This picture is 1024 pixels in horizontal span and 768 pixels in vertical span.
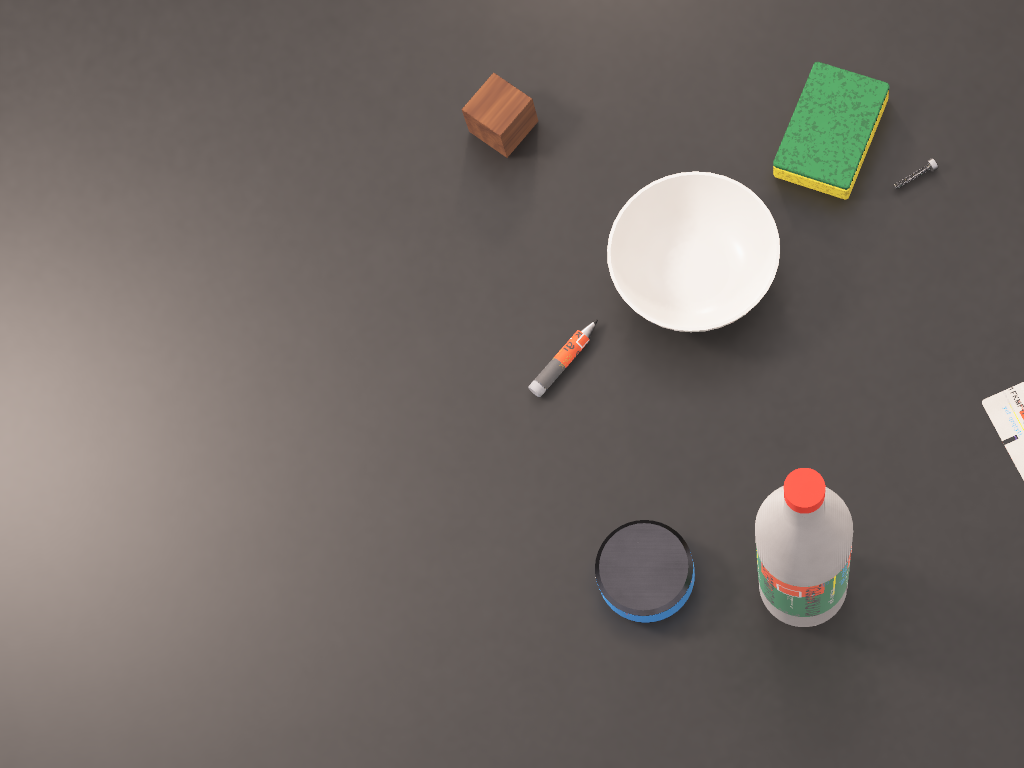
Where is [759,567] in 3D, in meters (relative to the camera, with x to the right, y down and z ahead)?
(0.201, 0.149, 1.616)

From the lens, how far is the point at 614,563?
1713 millimetres

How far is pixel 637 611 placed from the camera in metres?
1.698

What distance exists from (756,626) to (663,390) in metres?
0.231

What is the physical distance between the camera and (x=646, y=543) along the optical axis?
1.715m

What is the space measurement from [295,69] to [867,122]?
560 mm

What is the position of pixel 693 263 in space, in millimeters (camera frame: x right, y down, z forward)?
(167, -111, 1828)

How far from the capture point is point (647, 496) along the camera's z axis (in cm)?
176.5

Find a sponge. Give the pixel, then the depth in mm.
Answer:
(831,130), 1827 mm

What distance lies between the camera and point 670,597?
1.697 metres

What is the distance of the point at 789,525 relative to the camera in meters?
1.496

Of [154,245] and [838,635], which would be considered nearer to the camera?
[838,635]

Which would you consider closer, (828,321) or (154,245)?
(828,321)

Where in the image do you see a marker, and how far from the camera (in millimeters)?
(562, 360), 1803 millimeters

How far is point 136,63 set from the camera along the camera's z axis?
1983 millimetres

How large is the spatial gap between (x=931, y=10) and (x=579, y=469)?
0.557 meters

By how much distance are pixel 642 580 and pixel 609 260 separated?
0.960ft

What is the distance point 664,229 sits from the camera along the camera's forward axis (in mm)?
1836

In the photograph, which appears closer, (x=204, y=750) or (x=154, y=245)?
(x=204, y=750)
